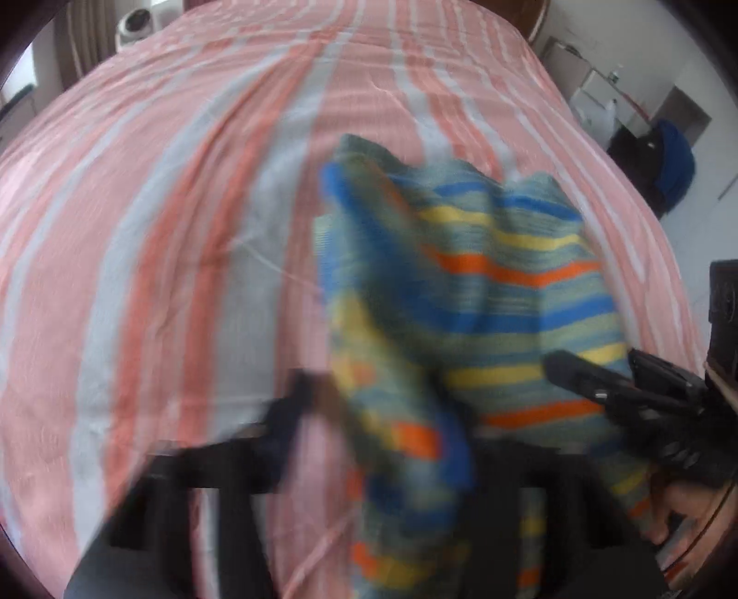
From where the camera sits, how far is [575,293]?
0.425 ft

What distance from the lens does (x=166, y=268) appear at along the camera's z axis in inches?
4.36

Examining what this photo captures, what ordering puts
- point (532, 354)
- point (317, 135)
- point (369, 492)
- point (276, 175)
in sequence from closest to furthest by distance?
point (369, 492) → point (532, 354) → point (276, 175) → point (317, 135)

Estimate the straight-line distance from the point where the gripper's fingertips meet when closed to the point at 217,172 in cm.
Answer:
14.6

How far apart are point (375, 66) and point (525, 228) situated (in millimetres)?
332

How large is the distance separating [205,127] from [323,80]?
0.153 meters

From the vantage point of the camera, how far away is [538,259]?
14.3 centimetres

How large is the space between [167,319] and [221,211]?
0.208ft

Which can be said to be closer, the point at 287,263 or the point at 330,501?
the point at 330,501

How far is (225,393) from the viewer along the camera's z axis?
97mm

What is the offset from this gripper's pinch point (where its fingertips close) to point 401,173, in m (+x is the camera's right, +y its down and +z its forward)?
(0.021, -0.115, 0.029)

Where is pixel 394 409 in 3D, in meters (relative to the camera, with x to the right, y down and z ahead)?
(0.009, 0.033, 0.086)

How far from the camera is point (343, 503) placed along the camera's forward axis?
88 millimetres

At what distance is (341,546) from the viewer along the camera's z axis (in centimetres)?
7.9

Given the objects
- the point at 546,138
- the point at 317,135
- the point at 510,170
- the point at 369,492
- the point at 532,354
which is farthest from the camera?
the point at 546,138

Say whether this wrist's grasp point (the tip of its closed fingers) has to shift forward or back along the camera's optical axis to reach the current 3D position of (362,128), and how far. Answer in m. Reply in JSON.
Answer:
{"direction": "forward", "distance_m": 0.063}

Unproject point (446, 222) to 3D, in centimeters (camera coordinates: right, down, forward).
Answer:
(4.0, -4.2, 13.5)

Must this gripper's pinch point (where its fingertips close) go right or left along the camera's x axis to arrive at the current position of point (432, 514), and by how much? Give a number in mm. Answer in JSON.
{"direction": "right", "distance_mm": 22}

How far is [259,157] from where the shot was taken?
0.504 ft

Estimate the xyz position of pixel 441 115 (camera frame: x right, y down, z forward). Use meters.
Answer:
(0.078, -0.198, 0.241)

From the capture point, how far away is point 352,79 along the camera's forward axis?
24.8cm

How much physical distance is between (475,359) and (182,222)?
15.7 centimetres

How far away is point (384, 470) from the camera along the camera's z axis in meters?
0.086

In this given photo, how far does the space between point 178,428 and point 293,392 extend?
2.02 inches

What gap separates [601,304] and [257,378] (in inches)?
7.11

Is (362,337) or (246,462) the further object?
(362,337)

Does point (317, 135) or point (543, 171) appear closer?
point (317, 135)
